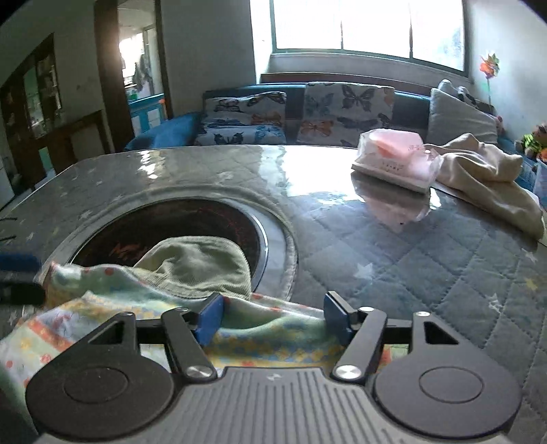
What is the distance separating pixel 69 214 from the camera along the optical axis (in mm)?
320

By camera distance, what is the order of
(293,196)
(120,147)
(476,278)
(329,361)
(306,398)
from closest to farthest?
(306,398)
(329,361)
(476,278)
(293,196)
(120,147)

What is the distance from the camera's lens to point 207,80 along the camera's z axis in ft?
5.568

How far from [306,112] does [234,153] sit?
131.6 centimetres

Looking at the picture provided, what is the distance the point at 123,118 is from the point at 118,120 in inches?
2.33

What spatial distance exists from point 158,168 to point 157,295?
0.338 m

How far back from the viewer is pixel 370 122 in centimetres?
144.9

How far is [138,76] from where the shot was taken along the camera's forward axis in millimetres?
2933

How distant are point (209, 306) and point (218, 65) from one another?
6.802 ft

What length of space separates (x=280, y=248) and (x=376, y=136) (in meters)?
0.236

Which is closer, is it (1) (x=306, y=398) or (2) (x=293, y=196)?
(1) (x=306, y=398)

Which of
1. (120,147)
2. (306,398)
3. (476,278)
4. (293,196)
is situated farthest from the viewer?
(120,147)

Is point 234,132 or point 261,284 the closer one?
point 261,284

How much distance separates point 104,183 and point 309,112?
1.450 metres

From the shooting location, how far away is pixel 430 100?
1.348 metres

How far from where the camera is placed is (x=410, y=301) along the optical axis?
0.557 ft

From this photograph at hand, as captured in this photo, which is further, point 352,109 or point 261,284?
point 352,109

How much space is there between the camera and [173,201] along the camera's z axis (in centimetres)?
31.9

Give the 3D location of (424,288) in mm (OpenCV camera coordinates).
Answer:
(123, 42, 178)

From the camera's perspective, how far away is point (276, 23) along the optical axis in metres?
1.885

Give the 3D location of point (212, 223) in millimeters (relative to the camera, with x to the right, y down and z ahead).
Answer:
(-66, -15, 272)

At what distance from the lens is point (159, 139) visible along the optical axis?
129.1cm

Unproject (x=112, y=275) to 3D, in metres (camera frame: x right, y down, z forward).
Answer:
(-0.132, 0.032, 0.177)
